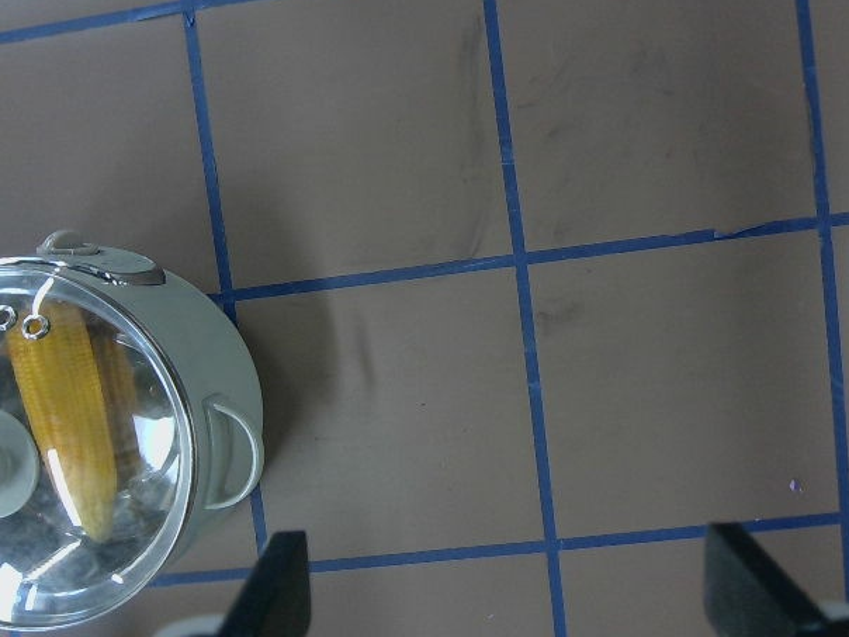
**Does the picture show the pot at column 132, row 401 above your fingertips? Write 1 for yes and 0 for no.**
1.

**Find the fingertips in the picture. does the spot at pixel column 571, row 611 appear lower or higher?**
In the picture, the spot at pixel column 571, row 611 appears lower than the fingertips.

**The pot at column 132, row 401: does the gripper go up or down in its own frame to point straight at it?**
The gripper should go down.

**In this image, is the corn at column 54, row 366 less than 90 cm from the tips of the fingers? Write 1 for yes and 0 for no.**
1

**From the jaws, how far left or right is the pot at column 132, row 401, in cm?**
That's 24.8 cm to the left.

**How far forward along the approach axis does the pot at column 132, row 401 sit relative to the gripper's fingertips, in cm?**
Around 31.4 cm to go.

